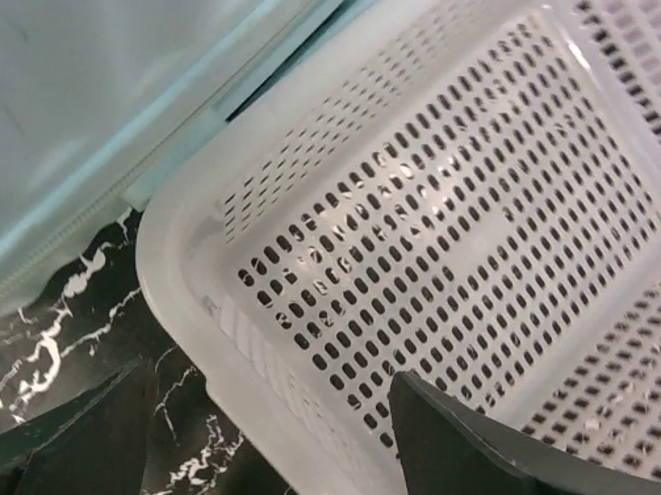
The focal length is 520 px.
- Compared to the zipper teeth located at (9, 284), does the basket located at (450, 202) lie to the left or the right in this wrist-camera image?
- right
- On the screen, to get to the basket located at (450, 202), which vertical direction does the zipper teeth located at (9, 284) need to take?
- up
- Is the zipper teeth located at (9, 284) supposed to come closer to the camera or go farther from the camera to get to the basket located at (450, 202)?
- farther
